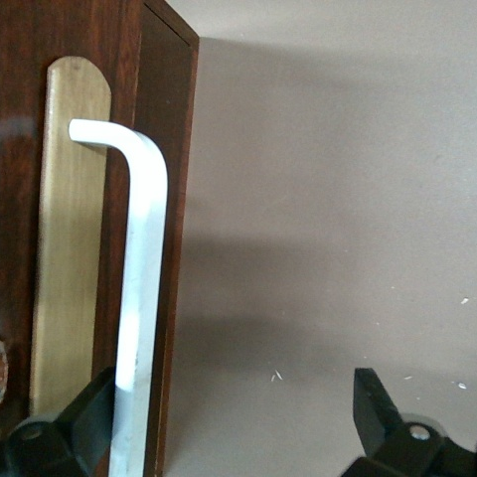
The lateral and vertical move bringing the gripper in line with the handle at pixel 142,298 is 30 millimetres to the left and 47 millimetres up.
